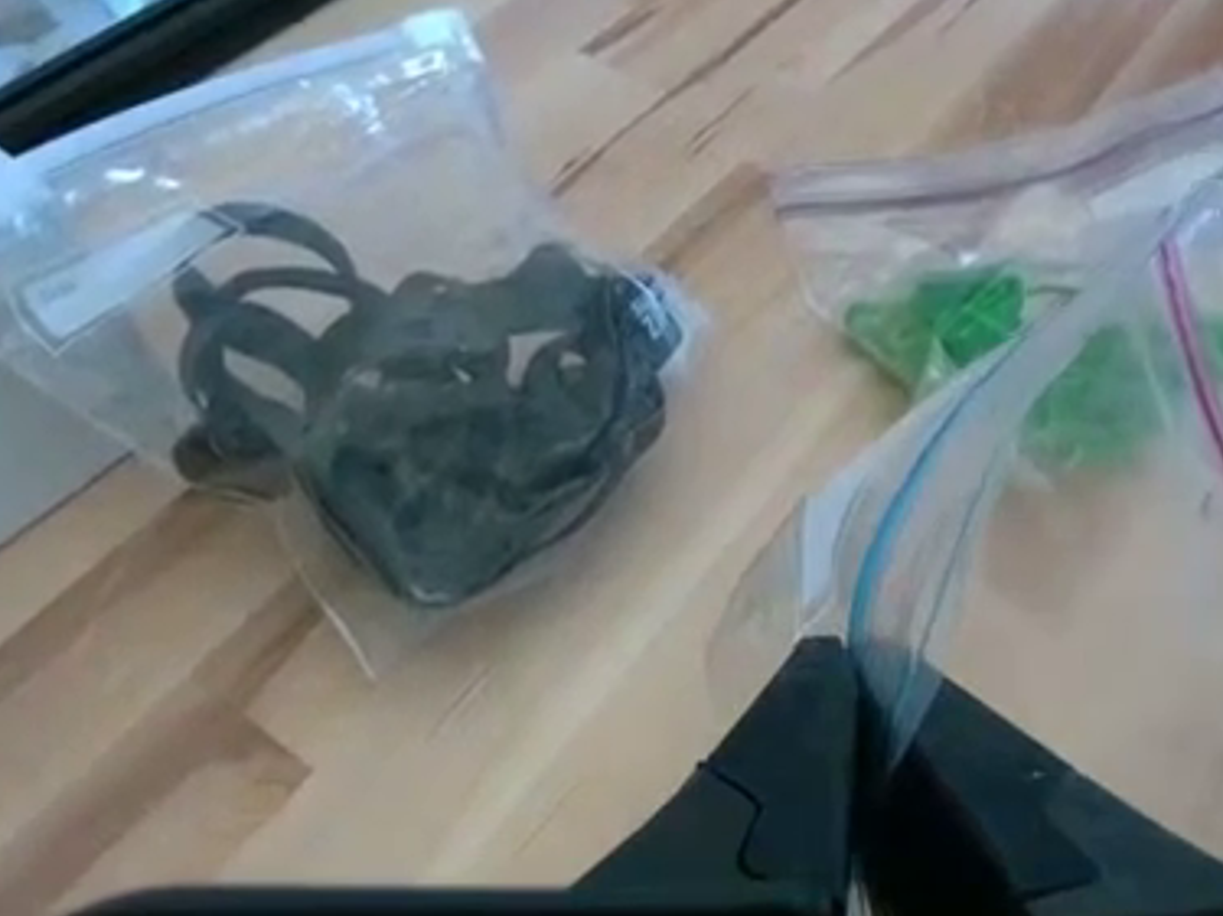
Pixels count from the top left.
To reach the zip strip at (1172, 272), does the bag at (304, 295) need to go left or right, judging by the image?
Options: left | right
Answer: right
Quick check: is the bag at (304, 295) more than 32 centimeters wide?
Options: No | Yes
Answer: No
